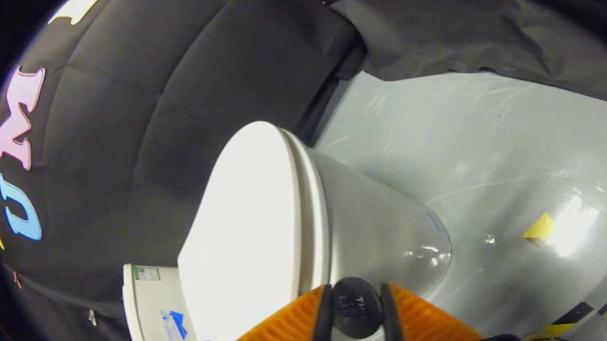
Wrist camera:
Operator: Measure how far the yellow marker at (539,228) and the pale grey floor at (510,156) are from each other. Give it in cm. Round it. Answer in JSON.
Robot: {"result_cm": 17}
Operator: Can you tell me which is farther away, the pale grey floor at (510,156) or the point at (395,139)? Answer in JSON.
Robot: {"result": "point at (395,139)"}
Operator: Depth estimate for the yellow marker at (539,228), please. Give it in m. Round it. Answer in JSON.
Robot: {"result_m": 0.27}
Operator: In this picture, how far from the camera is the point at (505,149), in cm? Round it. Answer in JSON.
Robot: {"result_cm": 37}
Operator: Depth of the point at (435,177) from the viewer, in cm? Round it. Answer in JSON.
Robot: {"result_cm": 48}
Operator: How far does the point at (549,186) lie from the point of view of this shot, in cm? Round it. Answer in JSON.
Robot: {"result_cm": 28}
